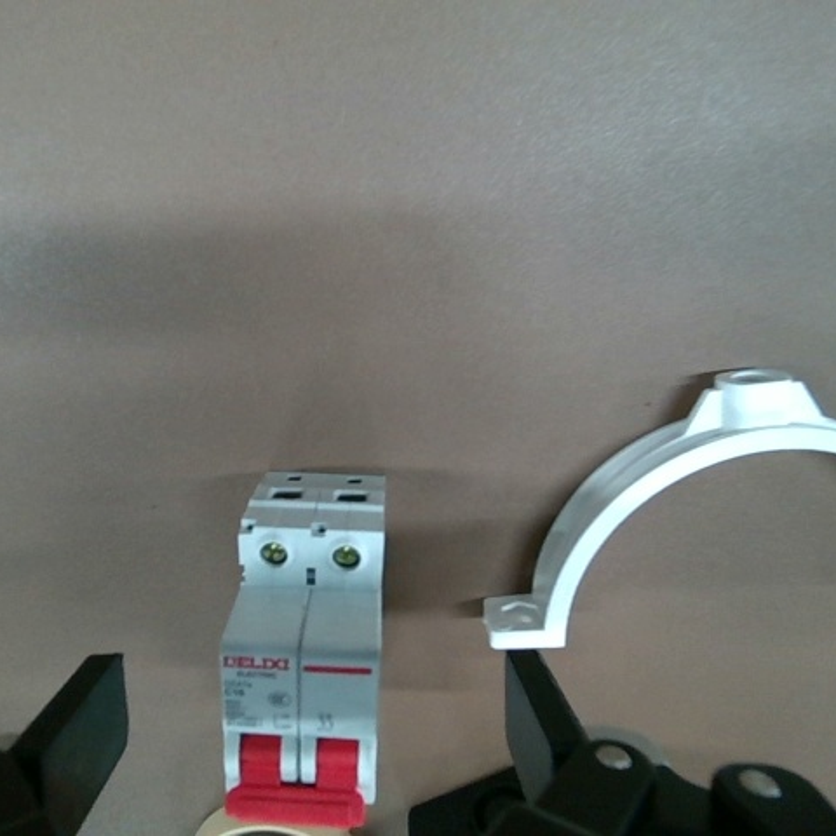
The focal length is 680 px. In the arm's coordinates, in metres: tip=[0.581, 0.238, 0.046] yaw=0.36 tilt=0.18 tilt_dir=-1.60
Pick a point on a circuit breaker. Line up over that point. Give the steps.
Circuit breaker: at (305, 688)
Spot straight below the gripper: (315, 666)
Offset right in the picture ≈ 0.000 m
Offset up in the picture ≈ 0.005 m (measured in the arm's xy plane; from this camera angle, the point appears below the landing spot)
Picture right, in the arm's axes = (cos(yaw), sin(yaw)) = (cos(0.36), sin(0.36)) = (0.936, 0.352)
Picture up, in the arm's axes = (-sin(yaw), cos(yaw)) = (-0.352, 0.936)
Move = offset right · picture right + offset up · picture up = 0.000 · (0.936, 0.352) + 0.005 · (-0.352, 0.936) = (-0.002, 0.005) m
Goal = tip + move = (0.581, 0.238) + (-0.002, 0.005) = (0.579, 0.243) m
Length of the move = √((-0.002)² + 0.005²) = 0.005 m
Lined up to begin with (within 0.02 m)? 0.005 < 0.02, so yes
